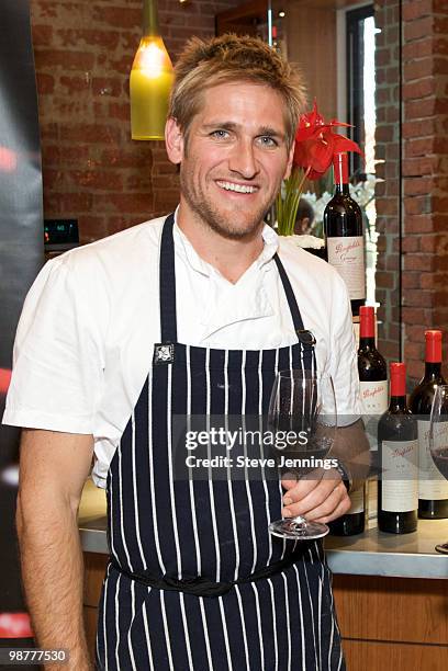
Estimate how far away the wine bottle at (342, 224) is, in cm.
205.3
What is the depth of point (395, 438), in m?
1.820
